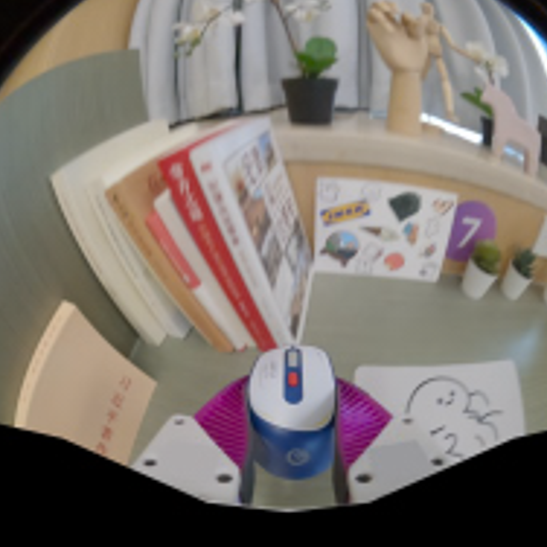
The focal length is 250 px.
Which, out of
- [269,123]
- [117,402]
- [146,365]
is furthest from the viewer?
[146,365]

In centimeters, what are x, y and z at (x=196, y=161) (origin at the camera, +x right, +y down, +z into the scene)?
(-5.3, -7.5, 15.4)

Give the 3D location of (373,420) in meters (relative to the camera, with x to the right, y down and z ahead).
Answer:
(0.043, 0.064, 0.091)

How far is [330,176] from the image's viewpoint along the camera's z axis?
0.317 meters

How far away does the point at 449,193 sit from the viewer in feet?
0.933

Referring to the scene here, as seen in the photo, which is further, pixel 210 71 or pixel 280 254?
pixel 210 71

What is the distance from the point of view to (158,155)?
0.208m

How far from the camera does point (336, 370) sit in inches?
10.82

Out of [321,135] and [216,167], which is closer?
[216,167]

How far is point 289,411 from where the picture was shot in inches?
4.37

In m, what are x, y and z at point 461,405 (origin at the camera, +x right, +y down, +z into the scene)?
(0.220, 0.156, 0.206)

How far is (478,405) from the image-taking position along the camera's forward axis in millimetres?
197

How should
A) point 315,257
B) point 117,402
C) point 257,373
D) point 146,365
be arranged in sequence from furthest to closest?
point 315,257 > point 146,365 > point 117,402 > point 257,373

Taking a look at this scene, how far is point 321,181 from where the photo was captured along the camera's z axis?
323mm

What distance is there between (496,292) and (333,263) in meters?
0.316

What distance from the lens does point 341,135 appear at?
0.277 metres

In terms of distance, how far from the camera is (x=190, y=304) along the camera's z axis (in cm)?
25.5

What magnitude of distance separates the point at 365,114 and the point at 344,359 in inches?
19.60

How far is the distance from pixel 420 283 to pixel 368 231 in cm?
12.6

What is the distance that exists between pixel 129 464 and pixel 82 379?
0.394ft

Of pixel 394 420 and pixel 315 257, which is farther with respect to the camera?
pixel 315 257

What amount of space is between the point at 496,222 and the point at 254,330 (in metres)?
0.404

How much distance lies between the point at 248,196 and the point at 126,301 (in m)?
0.194
